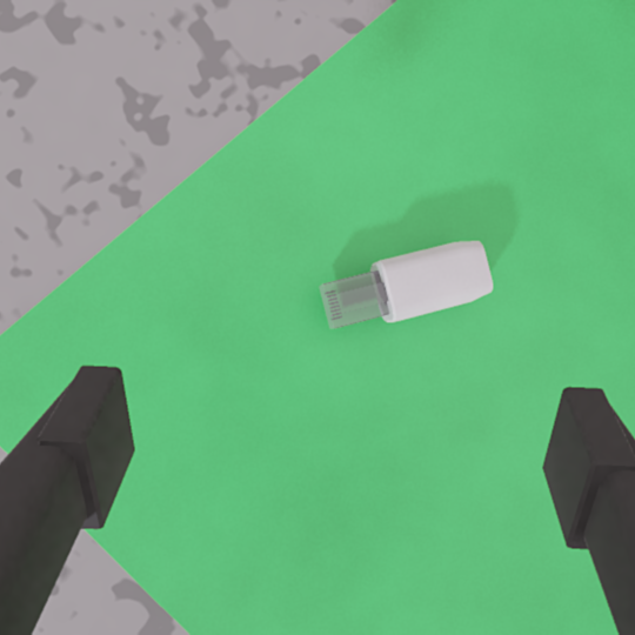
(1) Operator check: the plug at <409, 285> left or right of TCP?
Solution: The side of the gripper that the plug at <409, 285> is on is the right.
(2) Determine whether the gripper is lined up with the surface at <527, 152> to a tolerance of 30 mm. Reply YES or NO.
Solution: NO.
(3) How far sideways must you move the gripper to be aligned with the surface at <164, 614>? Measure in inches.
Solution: I need to move sideways to line up with the surface at <164, 614>, and the move is 1.8 in to the left.
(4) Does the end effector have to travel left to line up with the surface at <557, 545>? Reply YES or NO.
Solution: NO.
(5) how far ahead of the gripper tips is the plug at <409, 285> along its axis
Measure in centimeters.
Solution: The forward distance from the fingertips along the gripper's axis to the plug at <409, 285> is 6.6 cm.
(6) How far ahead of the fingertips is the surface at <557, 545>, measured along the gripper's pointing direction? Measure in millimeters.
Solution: The gripper's remaining advance to be level with the surface at <557, 545> is 46 mm.
